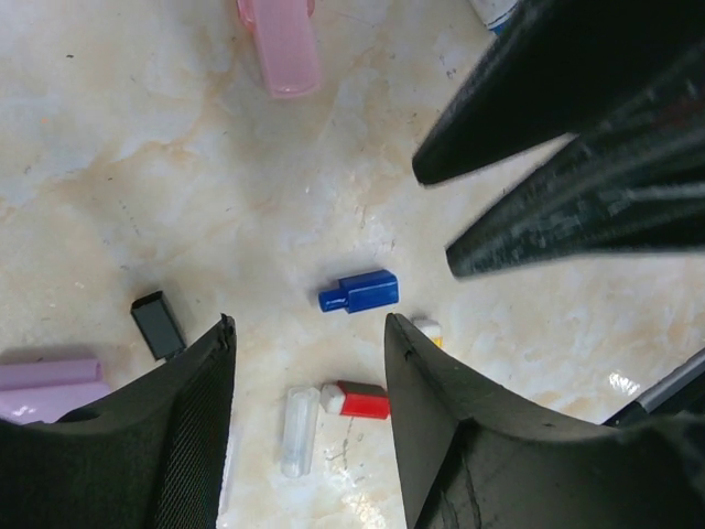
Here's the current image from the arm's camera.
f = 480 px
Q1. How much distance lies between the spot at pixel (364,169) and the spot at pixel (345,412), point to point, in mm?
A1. approximately 107 millimetres

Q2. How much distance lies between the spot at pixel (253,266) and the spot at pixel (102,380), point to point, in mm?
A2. approximately 71 millimetres

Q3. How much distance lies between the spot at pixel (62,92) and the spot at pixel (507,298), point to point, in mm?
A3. approximately 211 millimetres

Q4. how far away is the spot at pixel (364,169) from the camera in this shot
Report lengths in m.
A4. approximately 0.200 metres

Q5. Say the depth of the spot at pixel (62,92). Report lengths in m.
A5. approximately 0.154 metres

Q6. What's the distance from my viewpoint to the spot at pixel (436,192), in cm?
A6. approximately 21.4 centimetres

